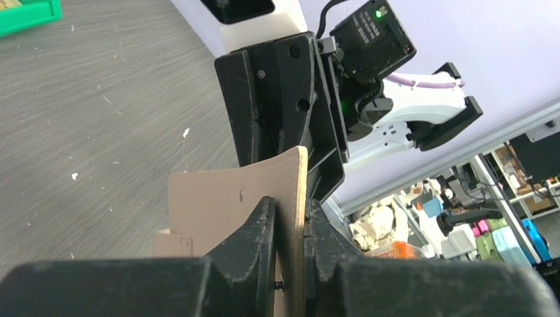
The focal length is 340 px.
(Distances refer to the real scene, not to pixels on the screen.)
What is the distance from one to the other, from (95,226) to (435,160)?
0.769 m

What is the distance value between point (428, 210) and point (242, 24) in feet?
4.921

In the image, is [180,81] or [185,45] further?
[185,45]

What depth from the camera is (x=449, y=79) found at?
0.465 metres

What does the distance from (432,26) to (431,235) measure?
3.236ft

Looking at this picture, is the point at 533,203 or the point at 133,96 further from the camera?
the point at 533,203

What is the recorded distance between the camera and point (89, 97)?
0.523 meters

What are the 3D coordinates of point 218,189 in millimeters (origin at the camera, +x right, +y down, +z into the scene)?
(-34, 18, 192)

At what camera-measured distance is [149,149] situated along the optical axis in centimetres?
56.4

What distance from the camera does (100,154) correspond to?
1.608ft

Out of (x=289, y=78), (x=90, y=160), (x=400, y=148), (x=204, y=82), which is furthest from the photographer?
(x=204, y=82)

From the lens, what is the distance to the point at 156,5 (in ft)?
2.567

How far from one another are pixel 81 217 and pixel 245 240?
41.6 cm

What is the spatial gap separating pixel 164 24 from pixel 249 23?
2.094 ft

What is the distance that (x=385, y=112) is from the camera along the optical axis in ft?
1.195

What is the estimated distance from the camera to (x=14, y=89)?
1.448 feet

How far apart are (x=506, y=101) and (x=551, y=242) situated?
458.9 centimetres

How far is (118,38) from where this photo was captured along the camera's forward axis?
633 mm

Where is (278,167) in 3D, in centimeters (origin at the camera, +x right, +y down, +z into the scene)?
(0.0, 0.4, 13.8)

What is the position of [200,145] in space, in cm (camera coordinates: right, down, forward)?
(-15.5, -2.6, 66.4)

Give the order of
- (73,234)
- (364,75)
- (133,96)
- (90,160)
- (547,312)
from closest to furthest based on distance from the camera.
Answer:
1. (547,312)
2. (364,75)
3. (73,234)
4. (90,160)
5. (133,96)

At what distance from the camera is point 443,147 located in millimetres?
832

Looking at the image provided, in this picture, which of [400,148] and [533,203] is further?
[533,203]
